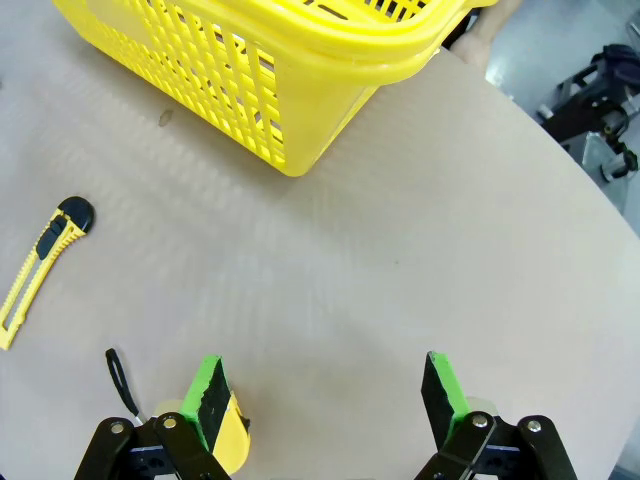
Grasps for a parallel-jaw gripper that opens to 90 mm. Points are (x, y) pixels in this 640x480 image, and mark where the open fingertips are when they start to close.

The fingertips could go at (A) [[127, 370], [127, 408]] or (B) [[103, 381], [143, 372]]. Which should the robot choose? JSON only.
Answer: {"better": "B", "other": "too_narrow"}

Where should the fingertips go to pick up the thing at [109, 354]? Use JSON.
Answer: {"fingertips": [[107, 388], [142, 379]]}

